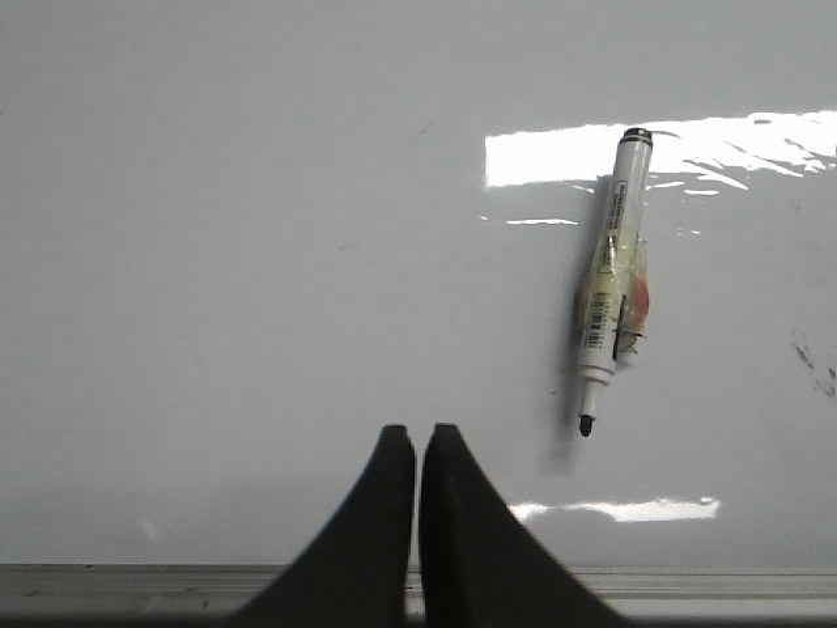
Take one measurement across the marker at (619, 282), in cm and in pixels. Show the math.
Real size: about 2.7 cm
Edges: (584, 281), (646, 283)
Apparent size = sqrt((646 - 584)^2 + (283 - 281)^2) = 62 px
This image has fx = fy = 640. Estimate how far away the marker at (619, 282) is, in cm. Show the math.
Depth = focal length * real size / apparent size = 640 * 2.7 / 62 = 27.9 cm
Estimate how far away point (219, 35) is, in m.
0.335
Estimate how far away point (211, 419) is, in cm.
26.7
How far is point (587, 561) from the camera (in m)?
0.253
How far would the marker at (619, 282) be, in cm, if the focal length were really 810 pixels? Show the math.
Depth = focal length * real size / apparent size = 810 * 2.7 / 62 = 35.3 cm
